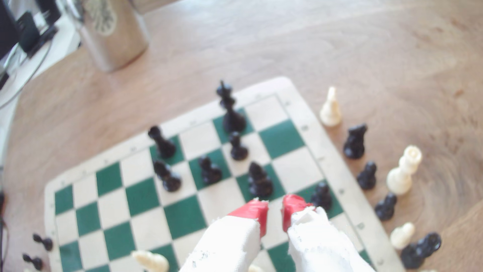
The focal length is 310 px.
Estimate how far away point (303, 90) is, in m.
0.305
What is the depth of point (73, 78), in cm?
38.3
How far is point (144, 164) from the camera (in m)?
0.286
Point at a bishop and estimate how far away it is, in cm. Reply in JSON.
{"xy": [258, 180], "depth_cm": 24.0}
